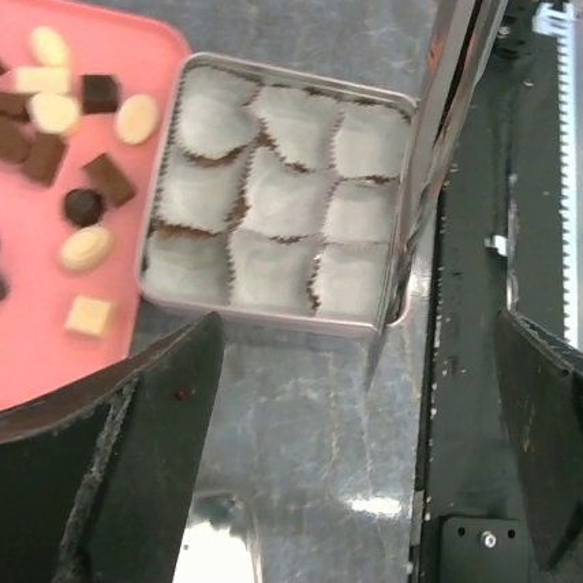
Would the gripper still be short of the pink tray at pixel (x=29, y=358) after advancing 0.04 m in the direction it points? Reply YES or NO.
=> YES.
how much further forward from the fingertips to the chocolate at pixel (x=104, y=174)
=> Approximately 0.209 m.
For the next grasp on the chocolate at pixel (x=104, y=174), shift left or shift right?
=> Left.
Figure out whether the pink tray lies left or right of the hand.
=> Left.
